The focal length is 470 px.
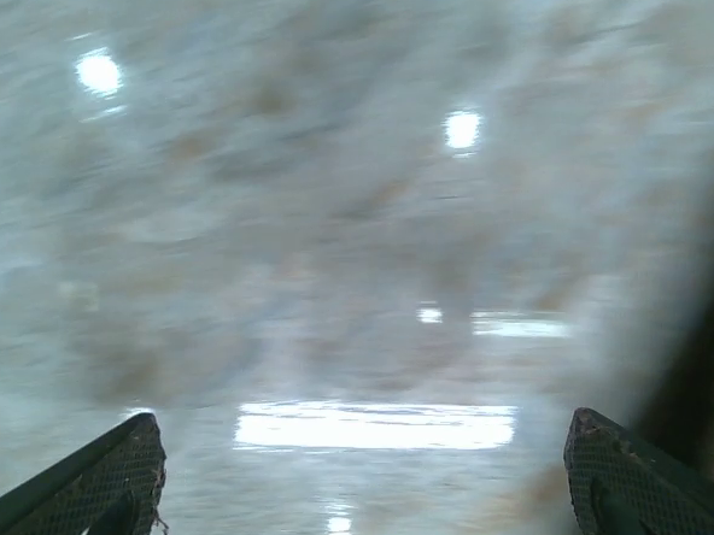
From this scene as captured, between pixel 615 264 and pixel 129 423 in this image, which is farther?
pixel 615 264

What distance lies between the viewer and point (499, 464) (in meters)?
0.128

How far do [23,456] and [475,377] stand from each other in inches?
4.12

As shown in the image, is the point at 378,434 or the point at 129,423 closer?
the point at 129,423

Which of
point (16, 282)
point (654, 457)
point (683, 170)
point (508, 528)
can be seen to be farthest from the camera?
point (508, 528)

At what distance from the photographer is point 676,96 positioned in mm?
105

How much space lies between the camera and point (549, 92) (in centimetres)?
9.9

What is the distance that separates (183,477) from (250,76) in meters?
0.091

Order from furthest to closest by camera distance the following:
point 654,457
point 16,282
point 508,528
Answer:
point 508,528, point 16,282, point 654,457

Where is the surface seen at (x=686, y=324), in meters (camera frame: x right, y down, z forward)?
(0.089, 0.015, 0.125)

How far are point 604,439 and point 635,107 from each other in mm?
72

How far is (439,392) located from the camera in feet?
0.383

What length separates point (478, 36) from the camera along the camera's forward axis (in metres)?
0.093

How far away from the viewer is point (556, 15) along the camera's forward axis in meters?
0.095

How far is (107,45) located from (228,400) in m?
0.074

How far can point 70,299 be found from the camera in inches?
3.67

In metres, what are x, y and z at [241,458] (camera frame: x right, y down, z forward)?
(-0.028, 0.046, 0.112)

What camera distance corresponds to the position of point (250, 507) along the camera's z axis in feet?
0.382

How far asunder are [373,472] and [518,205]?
75mm

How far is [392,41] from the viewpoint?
0.090m

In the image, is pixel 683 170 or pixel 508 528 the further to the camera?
pixel 508 528

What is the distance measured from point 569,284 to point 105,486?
0.105 meters

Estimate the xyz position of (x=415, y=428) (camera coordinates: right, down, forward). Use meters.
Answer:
(0.015, 0.041, 0.119)
